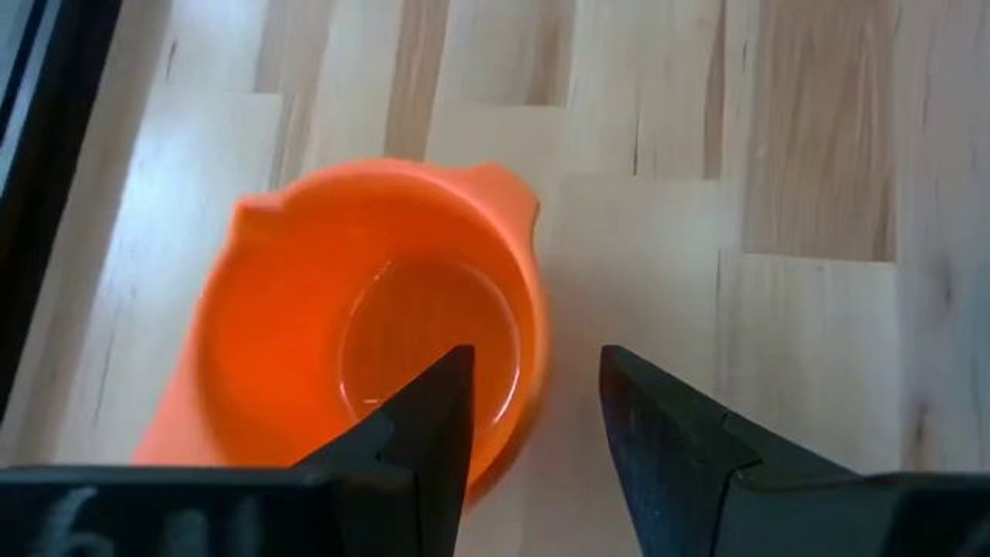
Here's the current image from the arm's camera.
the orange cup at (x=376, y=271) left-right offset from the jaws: Left 4.6 centimeters
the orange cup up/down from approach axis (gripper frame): Up 0.8 centimeters
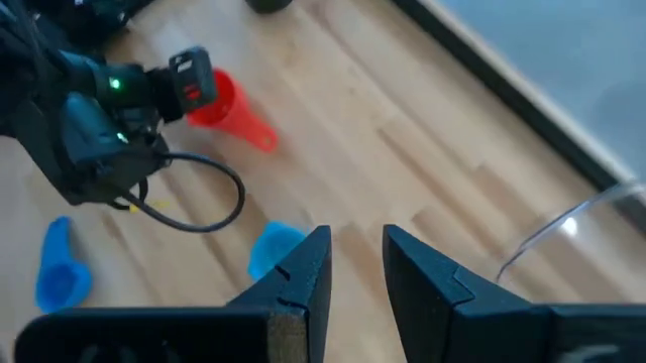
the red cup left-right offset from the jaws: Left 14.0 centimeters
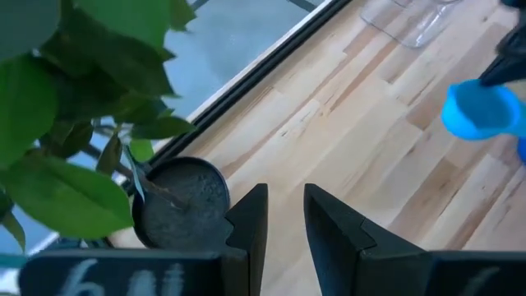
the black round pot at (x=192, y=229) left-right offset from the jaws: Left 9.8 centimeters
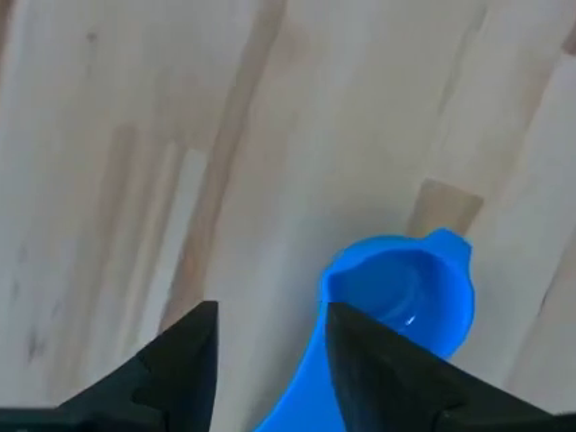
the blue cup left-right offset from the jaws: Right 5.7 centimeters
